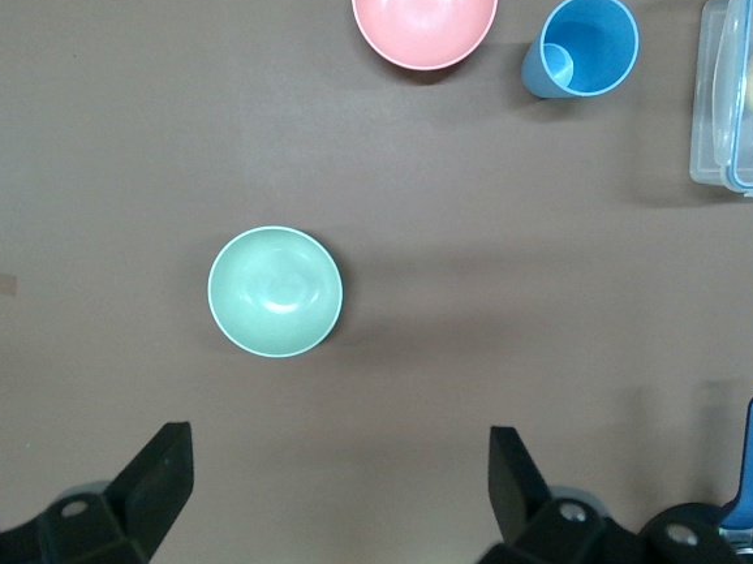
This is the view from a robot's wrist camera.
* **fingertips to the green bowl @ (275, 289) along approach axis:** 0.388 m
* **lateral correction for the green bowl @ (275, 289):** Left
